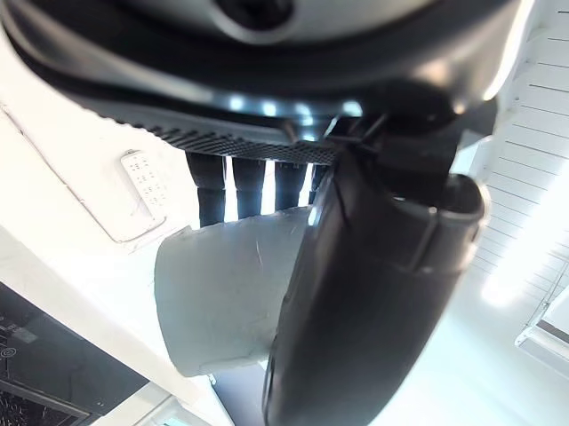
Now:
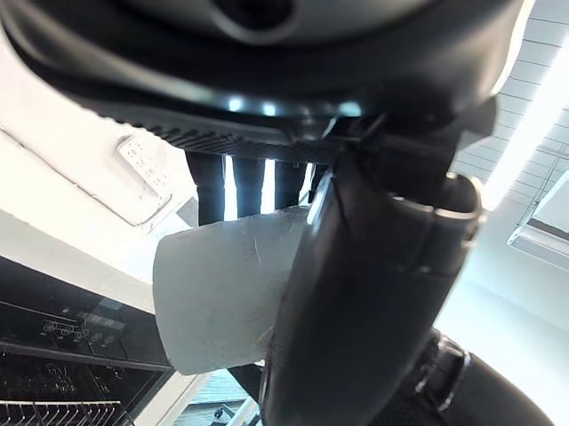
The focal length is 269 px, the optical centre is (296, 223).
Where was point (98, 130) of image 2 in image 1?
[106, 137]
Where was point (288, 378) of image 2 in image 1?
on the gripper
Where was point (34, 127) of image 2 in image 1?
[41, 118]
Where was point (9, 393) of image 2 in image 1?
out of view
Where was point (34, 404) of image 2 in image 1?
out of view
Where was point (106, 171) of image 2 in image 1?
[102, 179]
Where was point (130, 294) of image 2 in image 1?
[46, 295]
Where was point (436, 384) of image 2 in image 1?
out of view
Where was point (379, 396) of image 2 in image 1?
on the gripper
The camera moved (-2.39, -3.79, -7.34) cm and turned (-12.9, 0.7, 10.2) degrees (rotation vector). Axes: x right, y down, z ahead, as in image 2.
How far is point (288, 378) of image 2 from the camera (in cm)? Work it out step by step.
Same point in image 1: it moves with the camera, so can't triangulate
Estimated depth ≈ 7.0 cm
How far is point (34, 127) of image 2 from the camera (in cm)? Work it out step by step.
Same point in image 1: (41, 118)
Lens distortion: small
Without the rotation = (41, 118) rotated by (12.9, -0.7, -10.2) degrees = (-14, 94)
Disparity in x = -14 - 34 = -48 px
Pixels from centre = -14 - 296 = -310 px
Depth = (focal length · move right - pixels from centre · move ahead) / disparity = (269 · (-2.39) - (-310) · (-7.34)) / (-48) = (-642.91 - 2275.4) / (-48) = -2918.31 / (-48) = 60.8 cm
